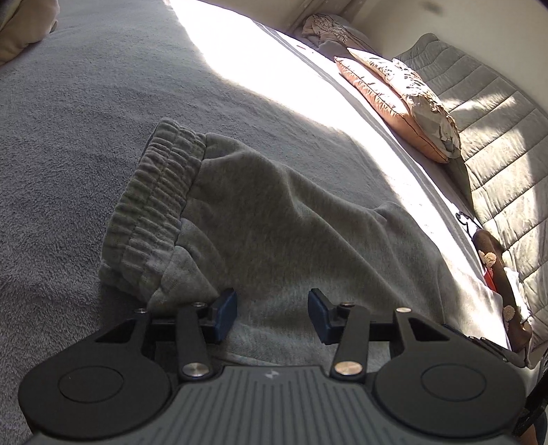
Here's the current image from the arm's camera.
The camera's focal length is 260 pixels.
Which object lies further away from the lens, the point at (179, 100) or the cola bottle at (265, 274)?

I don't see the cola bottle anywhere in the frame.

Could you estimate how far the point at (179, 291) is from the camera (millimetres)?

It's about 108 mm away.

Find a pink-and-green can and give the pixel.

No pink-and-green can in view, so I can't say.

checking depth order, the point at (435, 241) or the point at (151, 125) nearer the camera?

Pretty sure it's the point at (151, 125).

